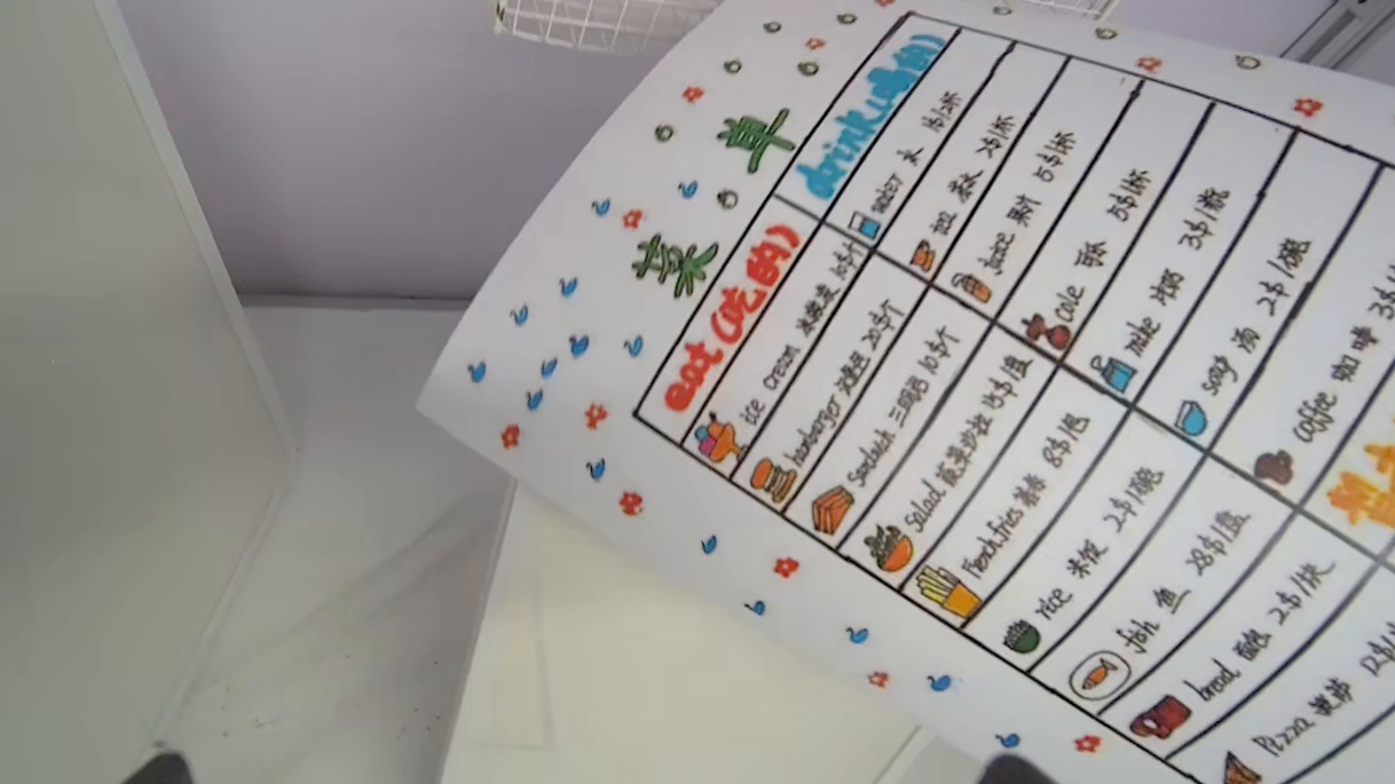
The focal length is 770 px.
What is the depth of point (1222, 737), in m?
0.178
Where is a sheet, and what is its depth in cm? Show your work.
Position in the image: (1139, 380)
Opposite edges: (964, 749), (1355, 79)
Span in pixels = sqrt((1355 - 964)^2 + (749 - 79)^2) = 776 px
True span ≈ 18.6 cm
Distance = focal length * true span / span in pixels = 770 * 18.6 / 776 = 18.5 cm
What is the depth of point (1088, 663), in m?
0.185
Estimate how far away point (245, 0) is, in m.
0.419
